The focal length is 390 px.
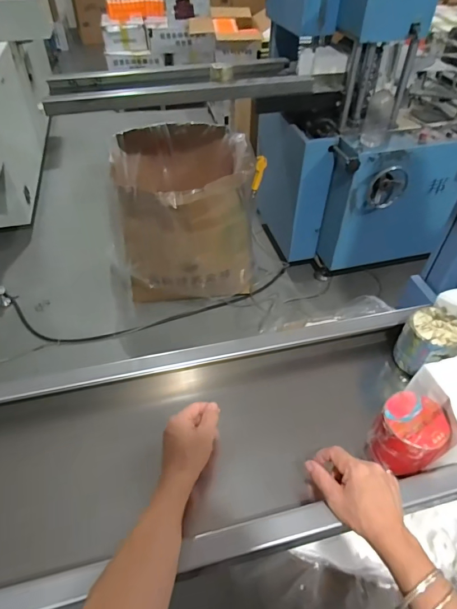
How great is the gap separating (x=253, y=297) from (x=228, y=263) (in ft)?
1.197

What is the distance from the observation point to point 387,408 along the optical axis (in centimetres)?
54.3

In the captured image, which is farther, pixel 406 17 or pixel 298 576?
pixel 406 17

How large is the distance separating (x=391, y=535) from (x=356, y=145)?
4.917 ft

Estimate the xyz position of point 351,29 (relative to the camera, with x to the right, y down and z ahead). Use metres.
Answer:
(0.457, -1.024, 1.465)

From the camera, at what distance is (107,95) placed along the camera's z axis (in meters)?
1.434

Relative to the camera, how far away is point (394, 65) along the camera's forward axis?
1689mm

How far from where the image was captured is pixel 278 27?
176.2cm

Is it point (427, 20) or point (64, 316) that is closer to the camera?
point (427, 20)

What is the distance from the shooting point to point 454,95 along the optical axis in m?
1.815

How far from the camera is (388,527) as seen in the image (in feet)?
1.413

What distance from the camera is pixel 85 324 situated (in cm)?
215.8

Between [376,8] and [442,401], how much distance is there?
4.794 feet

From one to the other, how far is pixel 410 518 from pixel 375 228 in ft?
4.398

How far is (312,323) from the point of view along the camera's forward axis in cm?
104.1

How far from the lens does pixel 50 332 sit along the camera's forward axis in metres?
2.042

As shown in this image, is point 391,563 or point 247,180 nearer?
point 391,563

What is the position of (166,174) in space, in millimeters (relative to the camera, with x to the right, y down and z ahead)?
(-319, -671, 2027)

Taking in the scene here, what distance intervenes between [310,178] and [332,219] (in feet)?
0.837

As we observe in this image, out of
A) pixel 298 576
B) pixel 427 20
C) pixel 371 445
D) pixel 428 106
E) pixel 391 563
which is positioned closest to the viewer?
pixel 391 563

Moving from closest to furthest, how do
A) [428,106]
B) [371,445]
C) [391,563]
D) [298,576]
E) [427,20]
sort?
[391,563] < [371,445] < [298,576] < [427,20] < [428,106]

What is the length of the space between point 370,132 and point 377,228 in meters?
0.425

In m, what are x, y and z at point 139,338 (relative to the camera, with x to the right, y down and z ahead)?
(-0.424, 0.162, 1.882)
